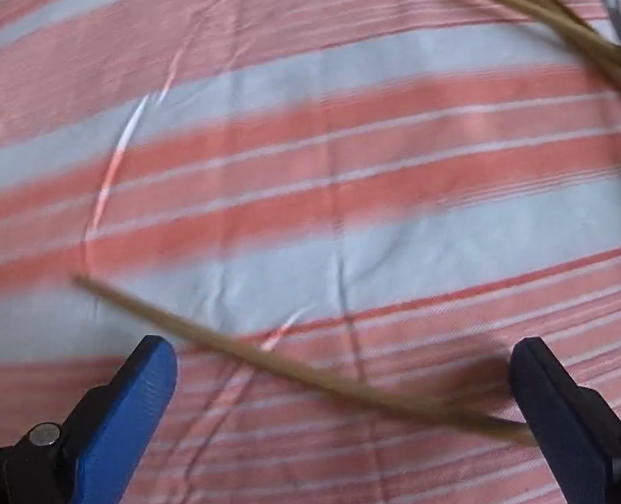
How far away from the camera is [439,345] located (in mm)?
118

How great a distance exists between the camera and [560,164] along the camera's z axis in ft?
0.434

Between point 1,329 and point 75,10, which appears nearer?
point 1,329

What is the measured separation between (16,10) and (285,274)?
0.912 feet

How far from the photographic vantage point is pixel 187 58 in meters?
0.174

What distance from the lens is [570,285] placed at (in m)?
0.117

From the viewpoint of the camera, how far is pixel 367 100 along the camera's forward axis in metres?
0.152

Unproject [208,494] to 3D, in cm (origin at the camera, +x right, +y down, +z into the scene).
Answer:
(-2.9, 6.8, 11.0)

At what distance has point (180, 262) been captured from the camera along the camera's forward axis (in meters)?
0.139

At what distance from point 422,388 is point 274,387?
0.132 feet

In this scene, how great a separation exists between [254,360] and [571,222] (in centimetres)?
10.6

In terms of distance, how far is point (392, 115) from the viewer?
0.487ft

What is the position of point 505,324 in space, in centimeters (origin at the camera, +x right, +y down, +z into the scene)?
(5.5, 2.1, 11.7)

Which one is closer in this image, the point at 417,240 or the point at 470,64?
the point at 417,240

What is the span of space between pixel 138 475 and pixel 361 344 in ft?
0.257

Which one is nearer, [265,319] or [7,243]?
[265,319]

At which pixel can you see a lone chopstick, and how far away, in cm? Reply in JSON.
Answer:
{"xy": [215, 338], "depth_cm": 12.8}

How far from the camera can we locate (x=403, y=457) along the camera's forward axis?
0.352 ft
